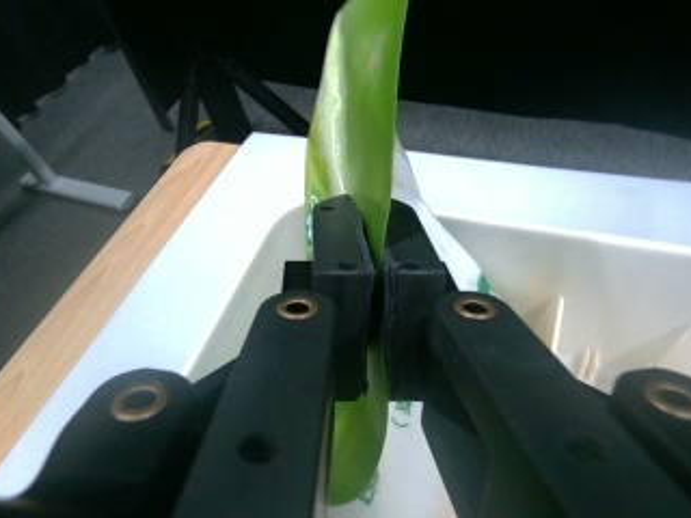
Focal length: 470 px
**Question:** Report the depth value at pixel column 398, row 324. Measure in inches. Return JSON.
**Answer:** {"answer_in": 3.5}

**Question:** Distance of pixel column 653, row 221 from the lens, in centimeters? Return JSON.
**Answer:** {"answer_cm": 28.4}

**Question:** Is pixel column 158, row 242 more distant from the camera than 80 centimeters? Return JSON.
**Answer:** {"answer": false}

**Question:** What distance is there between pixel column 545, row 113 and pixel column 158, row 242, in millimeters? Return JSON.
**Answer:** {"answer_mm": 1091}

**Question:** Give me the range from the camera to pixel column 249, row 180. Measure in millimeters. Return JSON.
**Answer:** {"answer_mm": 375}

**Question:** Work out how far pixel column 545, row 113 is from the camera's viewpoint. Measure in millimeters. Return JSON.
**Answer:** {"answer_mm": 1178}

